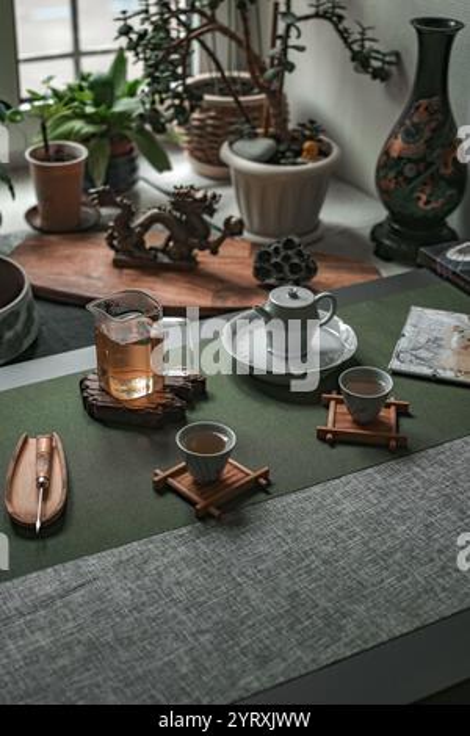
Can you estimate how wide the glass tea pitcher actually is, in centimeters? Round it. Use a full sentence.
The physical width of the glass tea pitcher comes out to 11 cm.
wondering how long the wooden round tray is
Measure in centimeters. Round it. Use a full sentence.
The actual length of the wooden round tray is close to 48 cm.
Camera-wise, the glass tea pitcher or the wooden round tray, which is closer? Use a full sentence.
Measured from the camera, the closer of the glass tea pitcher and the wooden round tray is the glass tea pitcher.
Okay, and how long is the wooden teacup stand at pixel (213,490), in centimeters? Round it. Use a full sentence.
At its longest, the wooden teacup stand at pixel (213,490) measures roughly 11 cm.
